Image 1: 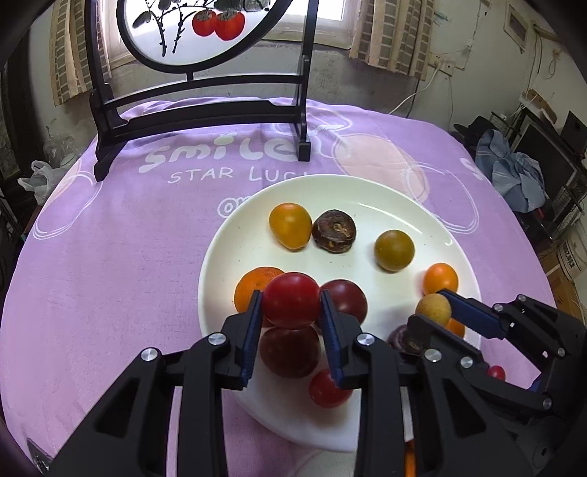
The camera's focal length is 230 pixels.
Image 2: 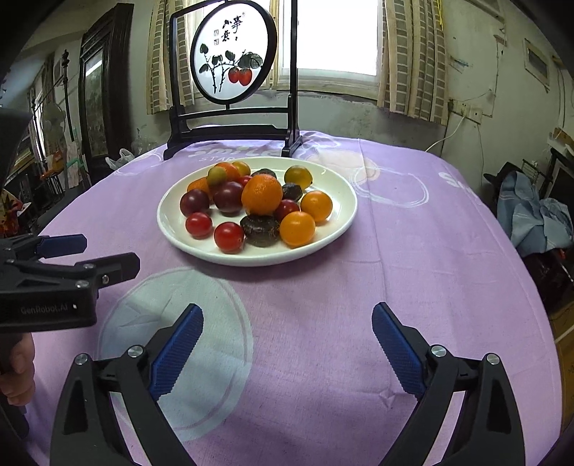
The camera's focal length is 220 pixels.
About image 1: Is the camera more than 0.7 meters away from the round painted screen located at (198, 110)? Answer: no
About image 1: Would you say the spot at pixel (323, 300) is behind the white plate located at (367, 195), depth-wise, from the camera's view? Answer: no
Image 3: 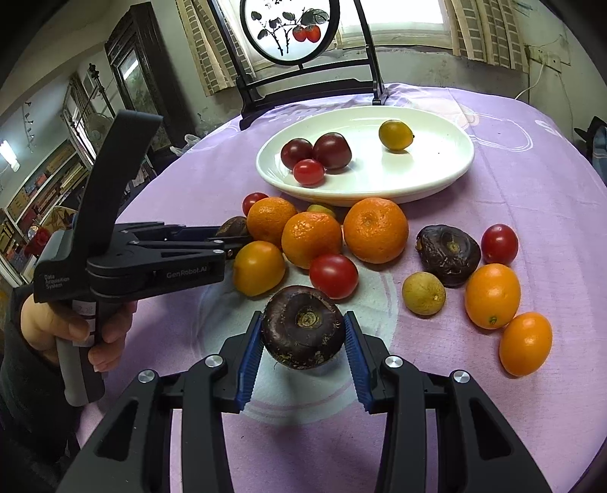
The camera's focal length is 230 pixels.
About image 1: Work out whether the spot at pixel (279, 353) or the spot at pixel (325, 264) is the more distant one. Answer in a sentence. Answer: In terms of distance to the camera, between the spot at pixel (279, 353) and the spot at pixel (325, 264) the larger belongs to the spot at pixel (325, 264).
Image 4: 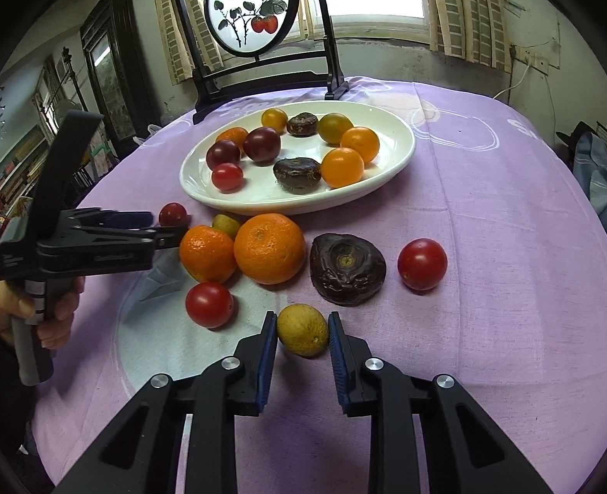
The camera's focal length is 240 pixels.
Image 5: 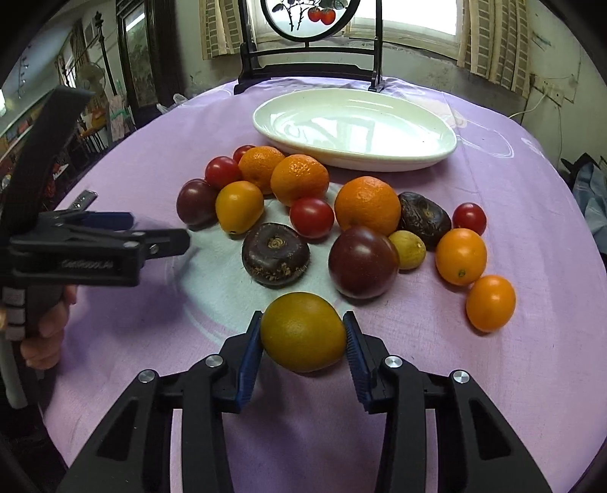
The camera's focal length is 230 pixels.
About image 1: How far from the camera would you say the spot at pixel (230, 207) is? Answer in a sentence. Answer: The z-distance from the camera to the spot at pixel (230, 207) is 0.239 meters.
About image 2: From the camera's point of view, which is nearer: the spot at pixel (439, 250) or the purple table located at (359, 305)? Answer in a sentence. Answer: Of the spot at pixel (439, 250) and the purple table located at (359, 305), nearest the camera position is the purple table located at (359, 305).
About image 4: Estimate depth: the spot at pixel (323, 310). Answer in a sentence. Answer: Measured from the camera, the spot at pixel (323, 310) is 0.140 meters away.
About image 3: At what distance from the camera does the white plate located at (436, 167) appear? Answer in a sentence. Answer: The distance between the lens and the white plate located at (436, 167) is 0.209 meters.
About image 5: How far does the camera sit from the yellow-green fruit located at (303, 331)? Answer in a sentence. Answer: The distance between the lens and the yellow-green fruit located at (303, 331) is 0.095 meters.
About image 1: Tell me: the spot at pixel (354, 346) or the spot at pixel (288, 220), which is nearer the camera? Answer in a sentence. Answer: Of the spot at pixel (354, 346) and the spot at pixel (288, 220), the camera is closer to the spot at pixel (354, 346).
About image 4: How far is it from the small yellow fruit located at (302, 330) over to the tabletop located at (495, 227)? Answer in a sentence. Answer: Taking depth into account, the small yellow fruit located at (302, 330) and the tabletop located at (495, 227) are 0.178 meters apart.
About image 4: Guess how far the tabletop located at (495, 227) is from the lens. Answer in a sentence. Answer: The camera is separated from the tabletop located at (495, 227) by 0.152 meters.
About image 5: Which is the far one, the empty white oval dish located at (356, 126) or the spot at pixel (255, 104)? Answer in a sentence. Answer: In terms of distance to the camera, between the empty white oval dish located at (356, 126) and the spot at pixel (255, 104) the larger belongs to the spot at pixel (255, 104).
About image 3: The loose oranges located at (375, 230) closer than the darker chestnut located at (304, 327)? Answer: no
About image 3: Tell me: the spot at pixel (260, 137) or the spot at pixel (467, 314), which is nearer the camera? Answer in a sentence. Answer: Of the spot at pixel (467, 314) and the spot at pixel (260, 137), the one nearer the lens is the spot at pixel (467, 314).
